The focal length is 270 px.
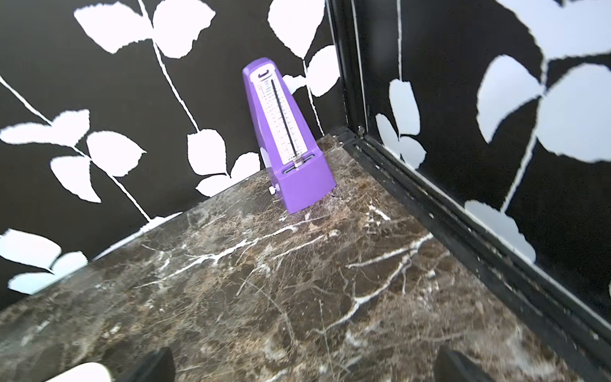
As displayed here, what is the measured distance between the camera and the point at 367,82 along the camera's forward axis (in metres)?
0.513

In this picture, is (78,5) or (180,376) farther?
(78,5)

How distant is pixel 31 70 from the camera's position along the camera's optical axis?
0.343 metres

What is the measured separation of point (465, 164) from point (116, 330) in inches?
20.85

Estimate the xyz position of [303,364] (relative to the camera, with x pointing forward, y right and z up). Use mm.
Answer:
(283, -3, -172)

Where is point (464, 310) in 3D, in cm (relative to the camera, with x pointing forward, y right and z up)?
(27.4, 16.1, -11.2)

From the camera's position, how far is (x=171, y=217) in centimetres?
52.2

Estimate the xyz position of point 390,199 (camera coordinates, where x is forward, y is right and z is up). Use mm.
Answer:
(399, 123, -12)

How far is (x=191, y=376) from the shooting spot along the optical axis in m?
0.307

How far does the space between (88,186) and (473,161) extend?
57.2 centimetres

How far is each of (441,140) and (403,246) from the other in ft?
0.515

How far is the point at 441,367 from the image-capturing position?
8.9 centimetres

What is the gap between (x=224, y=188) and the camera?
542 millimetres

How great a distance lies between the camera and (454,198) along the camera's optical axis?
0.415 meters

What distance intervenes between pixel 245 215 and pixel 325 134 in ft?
0.794

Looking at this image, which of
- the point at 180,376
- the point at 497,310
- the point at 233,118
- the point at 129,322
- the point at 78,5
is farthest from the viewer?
the point at 233,118

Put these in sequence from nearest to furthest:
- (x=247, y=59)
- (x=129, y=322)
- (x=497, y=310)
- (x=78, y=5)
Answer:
1. (x=497, y=310)
2. (x=78, y=5)
3. (x=129, y=322)
4. (x=247, y=59)

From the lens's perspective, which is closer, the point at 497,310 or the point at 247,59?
the point at 497,310

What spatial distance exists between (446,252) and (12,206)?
24.50 inches

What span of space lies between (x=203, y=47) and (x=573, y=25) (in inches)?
16.22

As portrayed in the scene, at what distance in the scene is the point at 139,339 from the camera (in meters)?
0.358

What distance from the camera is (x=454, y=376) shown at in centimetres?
8.1
